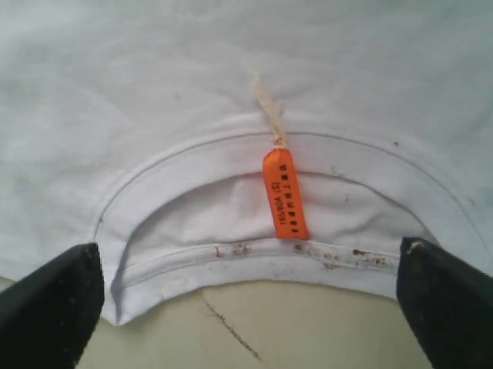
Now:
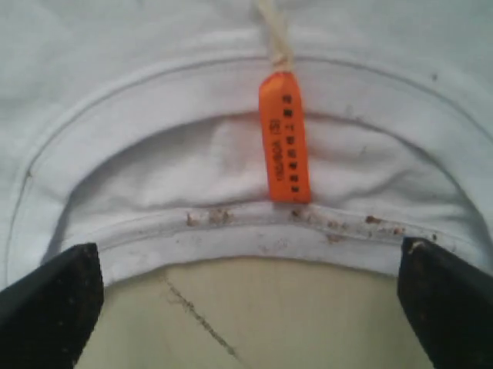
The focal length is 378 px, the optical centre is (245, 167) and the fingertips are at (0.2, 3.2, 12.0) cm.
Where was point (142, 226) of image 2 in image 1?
[183, 257]
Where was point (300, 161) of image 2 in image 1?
[296, 210]
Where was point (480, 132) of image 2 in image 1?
[436, 184]
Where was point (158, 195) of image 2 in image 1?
[194, 234]
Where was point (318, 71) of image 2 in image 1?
[308, 141]
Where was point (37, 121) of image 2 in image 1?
[106, 182]
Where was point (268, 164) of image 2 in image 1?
[273, 213]
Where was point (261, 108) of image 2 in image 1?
[265, 174]
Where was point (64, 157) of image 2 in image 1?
[126, 208]
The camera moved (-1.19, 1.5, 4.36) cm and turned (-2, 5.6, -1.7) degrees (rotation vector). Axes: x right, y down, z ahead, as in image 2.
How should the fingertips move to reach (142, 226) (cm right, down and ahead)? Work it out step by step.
Same point in image 1: (183, 257)
Lens distortion: small
Corrected for the turn = (183, 257) rotated by (2, -5.6, 1.7) degrees = (142, 242)
Parallax in y = 242 - 226 = 16 px
Pixels from centre = 242 - 167 = 75 px
Depth = (focal length * move down - pixels from centre * move ahead) / parallax = (378 * 1.5 - 75 * 4.36) / 16 = (567 - 327) / 16 = 240 / 16 = 15.0 cm
Right of the camera = (x - centre x) * depth / focal length = (142 - 245) * 15.0 / 378 = -4.1 cm
Down from the camera = (y - centre y) * depth / focal length = (226 - 167) * 15.0 / 378 = 2.3 cm
From the fingertips = (right, down, depth) - fingertips = (-4.1, 2.3, 15.0) - (0.2, 3.2, 12.0) = (-4.3, -0.9, 3.0) cm
If I closed now, would that point be between the fingertips? no
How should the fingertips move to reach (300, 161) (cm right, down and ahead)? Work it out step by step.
Same point in image 1: (296, 210)
Lens distortion: small
Corrected for the turn = (296, 210) rotated by (2, -5.6, 1.7) degrees = (258, 197)
Parallax in x = 258 - 300 = -42 px
Pixels from centre = 258 - 245 = 13 px
Depth = (focal length * move right - pixels from centre * move ahead) / parallax = (378 * (-1.19) - 13 * 4.36) / (-42) = (-449.82 - 56.68) / (-42) = -506.5 / (-42) = 12.1 cm
Right of the camera = (x - centre x) * depth / focal length = (300 - 245) * 12.1 / 378 = 1.8 cm
Down from the camera = (y - centre y) * depth / focal length = (161 - 167) * 12.1 / 378 = -0.2 cm
From the fingertips = (right, down, depth) - fingertips = (1.8, -0.2, 12.1) - (0.2, 3.2, 12.0) = (1.6, -3.4, 0.1) cm
If I closed now, would that point be between the fingertips? no
